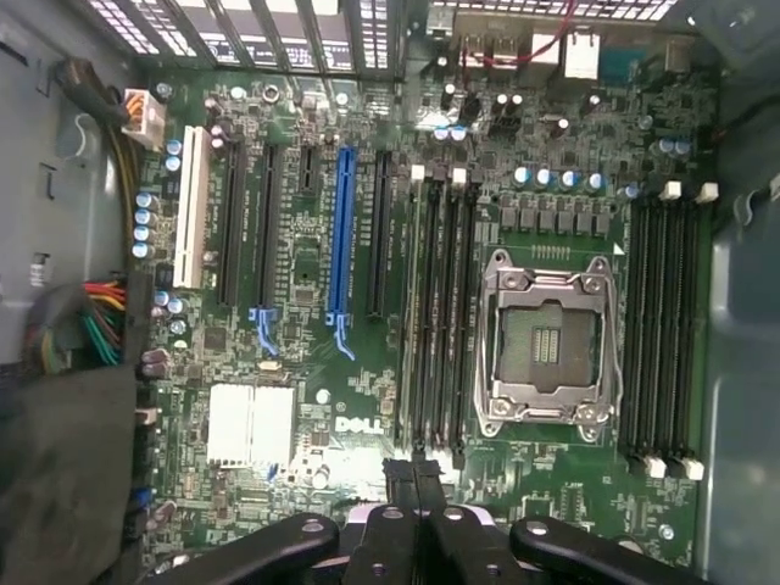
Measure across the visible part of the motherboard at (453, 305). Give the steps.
True size ≈ 30.4 cm
Opposite edges: (155, 299), (706, 311)
Size in pixels = √((706 − 155)² + (311 − 299)²) = 551 px
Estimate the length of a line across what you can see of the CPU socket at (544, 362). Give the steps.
True size ≈ 8.2 cm
Opposite edges: (542, 422), (549, 271)
Size in pixels = √((549 − 542)² + (422 − 271)²) = 151 px
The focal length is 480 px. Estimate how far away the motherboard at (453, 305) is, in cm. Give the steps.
Distance from the camera = focal length × true size / size in pixels = 480 × 30.4 / 551 = 26.5 cm
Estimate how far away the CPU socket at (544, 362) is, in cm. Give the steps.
Distance from the camera = focal length × true size / size in pixels = 480 × 8.2 / 151 = 26.1 cm
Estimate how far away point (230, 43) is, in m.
0.24
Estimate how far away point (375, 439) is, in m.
0.26
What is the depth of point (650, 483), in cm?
26.5
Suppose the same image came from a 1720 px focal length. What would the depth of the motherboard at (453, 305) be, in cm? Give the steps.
Distance from the camera = focal length × true size / size in pixels = 1720 × 30.4 / 551 = 94.9 cm
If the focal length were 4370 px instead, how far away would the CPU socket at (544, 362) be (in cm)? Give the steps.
Distance from the camera = focal length × true size / size in pixels = 4370 × 8.2 / 151 = 237.3 cm
